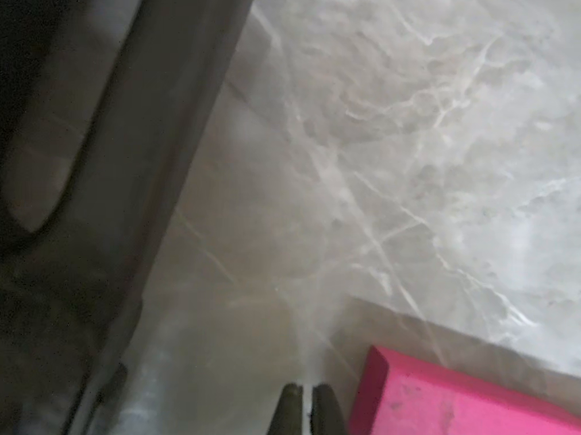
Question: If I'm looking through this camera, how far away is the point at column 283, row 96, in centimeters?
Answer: 10.6 cm

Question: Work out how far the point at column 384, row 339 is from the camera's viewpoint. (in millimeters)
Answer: 111 mm

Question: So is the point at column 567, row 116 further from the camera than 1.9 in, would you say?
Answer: Yes

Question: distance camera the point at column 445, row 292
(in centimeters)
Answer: 11.3 cm

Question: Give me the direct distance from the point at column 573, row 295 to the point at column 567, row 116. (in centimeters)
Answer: 5.2 cm

